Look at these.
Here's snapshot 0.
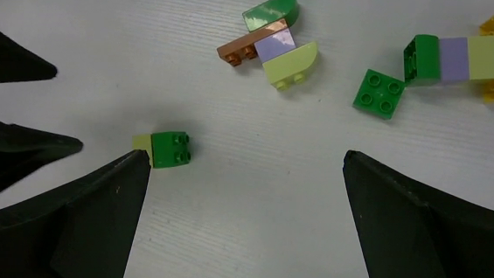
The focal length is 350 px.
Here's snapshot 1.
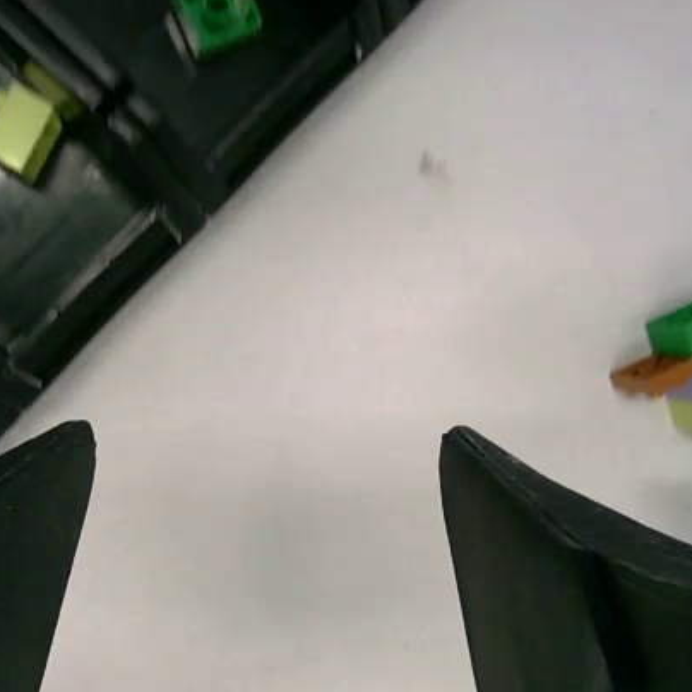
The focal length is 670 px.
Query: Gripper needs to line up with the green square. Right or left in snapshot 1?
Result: left
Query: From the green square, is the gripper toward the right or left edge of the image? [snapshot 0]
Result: left
